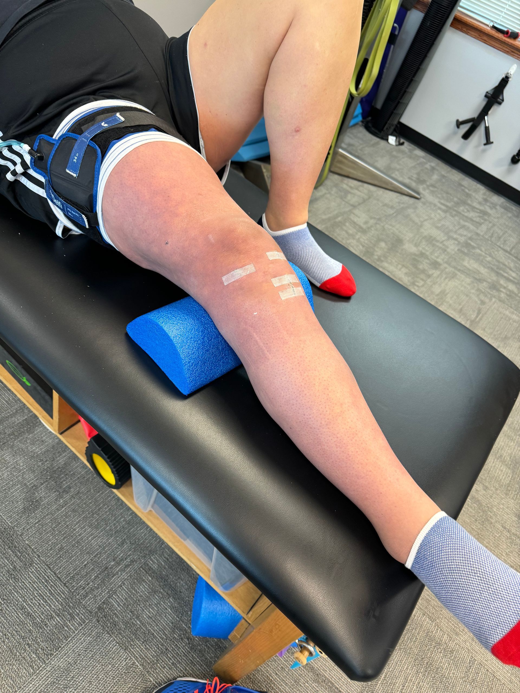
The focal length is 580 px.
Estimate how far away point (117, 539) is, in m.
1.364
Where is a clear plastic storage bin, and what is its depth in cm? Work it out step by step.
Position in the image: (186, 533)
Endpoints: (132, 467), (237, 585)
Apparent size = sqrt((237 - 132)^2 + (585 - 467)^2) = 158 px
Actual size ≈ 30.8 cm
Depth = focal length * actual size / apparent size = 580 * 30.8 / 158 = 113.1 cm
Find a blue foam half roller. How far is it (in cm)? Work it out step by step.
Position in the image: (190, 341)
Endpoints: (147, 352), (313, 309)
Apparent size = sqrt((313 - 147)^2 + (352 - 309)^2) = 171 px
Actual size ≈ 28.3 cm
Depth = focal length * actual size / apparent size = 580 * 28.3 / 171 = 96.0 cm
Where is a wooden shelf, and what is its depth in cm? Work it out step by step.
Position in the image: (169, 536)
Endpoints: (57, 434), (256, 615)
Apparent size = sqrt((256 - 57)^2 + (615 - 434)^2) = 269 px
Actual size ≈ 53.8 cm
Depth = focal length * actual size / apparent size = 580 * 53.8 / 269 = 116.0 cm
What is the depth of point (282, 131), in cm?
110.2
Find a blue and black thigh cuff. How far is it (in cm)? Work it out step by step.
Position in the image: (86, 158)
Endpoints: (48, 199), (137, 108)
Apparent size = sqrt((137 - 48)^2 + (199 - 108)^2) = 127 px
Actual size ≈ 21.1 cm
Depth = focal length * actual size / apparent size = 580 * 21.1 / 127 = 96.4 cm
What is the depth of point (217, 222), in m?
0.929
